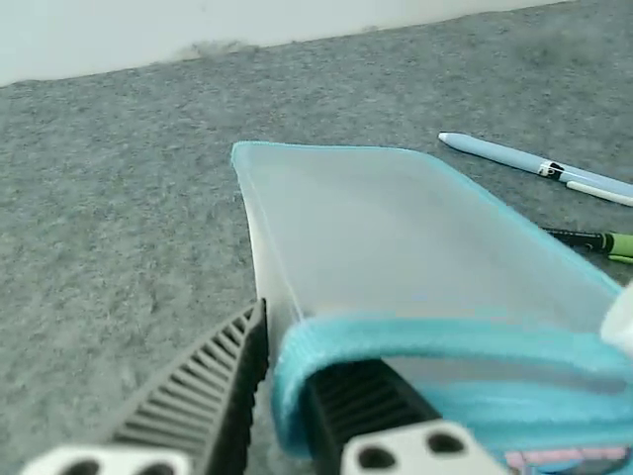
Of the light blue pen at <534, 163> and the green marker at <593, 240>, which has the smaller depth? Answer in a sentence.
Between the light blue pen at <534, 163> and the green marker at <593, 240>, the lens is nearest to the green marker.
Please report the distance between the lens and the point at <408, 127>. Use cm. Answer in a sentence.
The range from the camera to the point at <408, 127> is 29.0 centimeters.
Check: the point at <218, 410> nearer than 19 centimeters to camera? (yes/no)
yes
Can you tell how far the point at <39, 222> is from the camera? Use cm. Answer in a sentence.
The estimated depth of the point at <39, 222> from the camera is 24.8 centimeters.
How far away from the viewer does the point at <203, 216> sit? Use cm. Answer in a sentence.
The point at <203, 216> appears at a camera distance of 24.7 centimeters.
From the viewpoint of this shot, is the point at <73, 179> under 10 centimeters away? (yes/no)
no
